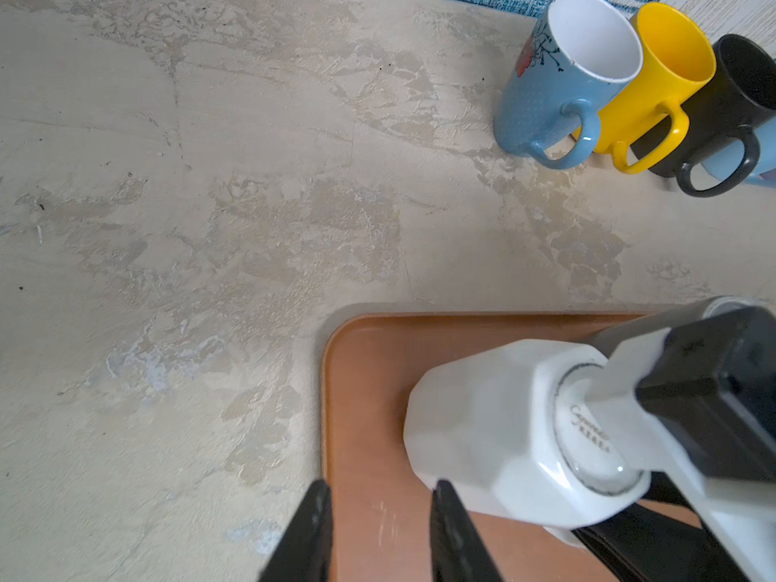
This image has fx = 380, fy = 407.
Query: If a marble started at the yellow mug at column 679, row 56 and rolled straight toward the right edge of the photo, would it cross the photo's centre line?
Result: no
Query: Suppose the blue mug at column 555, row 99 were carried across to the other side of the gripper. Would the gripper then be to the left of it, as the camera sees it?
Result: no
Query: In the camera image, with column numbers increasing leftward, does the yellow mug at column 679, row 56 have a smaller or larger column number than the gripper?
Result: smaller
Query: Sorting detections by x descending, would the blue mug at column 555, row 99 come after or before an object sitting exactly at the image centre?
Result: before
